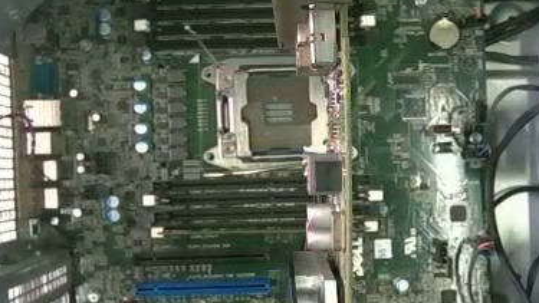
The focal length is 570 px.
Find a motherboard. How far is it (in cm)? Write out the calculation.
Location: (190, 129)
Edges: (44, 202), (478, 181)
Span in pixels = √((478 - 44)² + (202 - 181)²) = 435 px
Physical span ≈ 29.0 cm
Depth = focal length × physical span / span in pixels = 570 × 29.0 / 435 = 38.0 cm
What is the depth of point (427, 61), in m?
0.388
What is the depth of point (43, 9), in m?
0.377
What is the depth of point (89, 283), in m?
0.383
